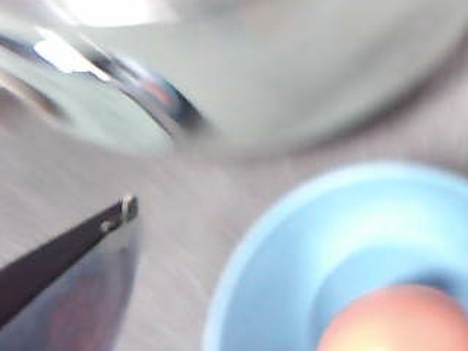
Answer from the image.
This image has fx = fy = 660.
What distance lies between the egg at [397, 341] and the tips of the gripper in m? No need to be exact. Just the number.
0.12
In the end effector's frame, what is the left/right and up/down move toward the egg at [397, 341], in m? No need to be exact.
right: 0.02, down: 0.09
